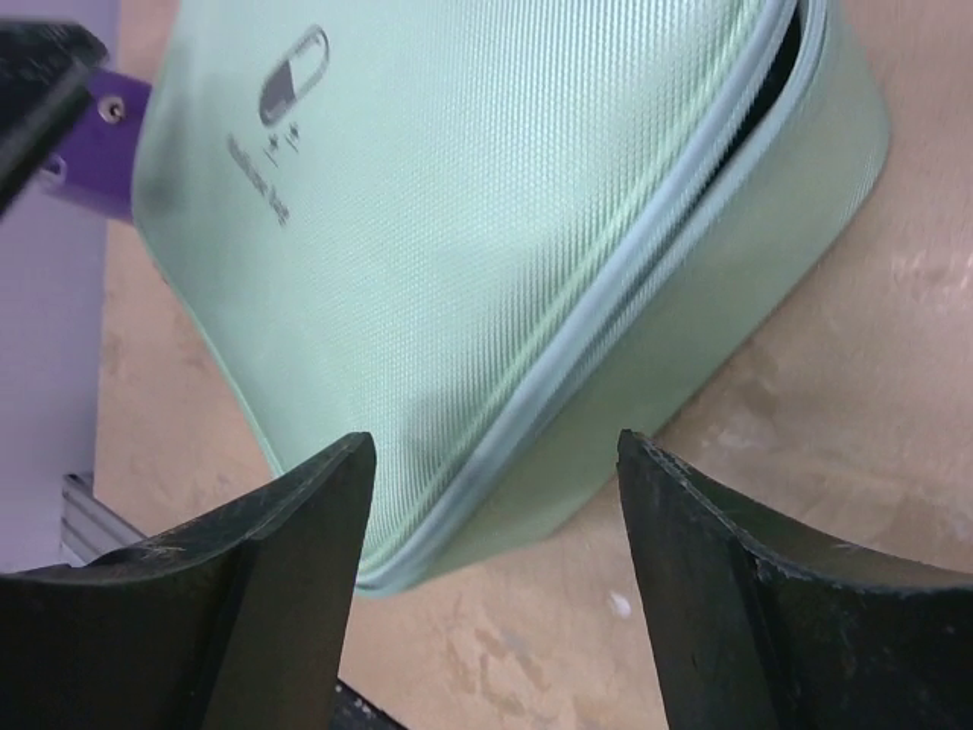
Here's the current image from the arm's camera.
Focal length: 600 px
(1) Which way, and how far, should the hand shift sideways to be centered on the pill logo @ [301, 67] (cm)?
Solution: 6.1 cm left
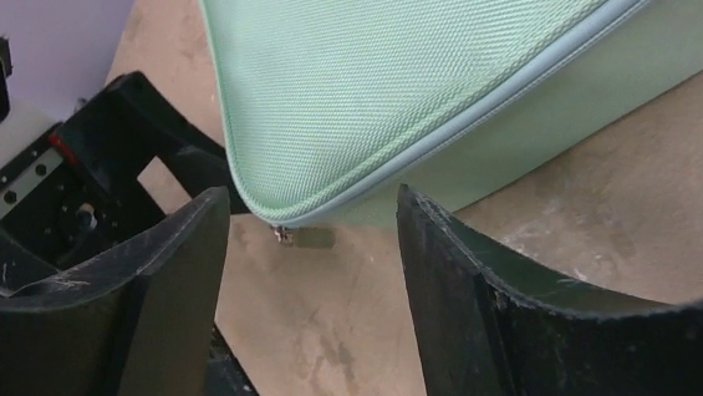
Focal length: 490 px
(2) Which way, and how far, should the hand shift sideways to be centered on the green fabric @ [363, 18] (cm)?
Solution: 1.9 cm right
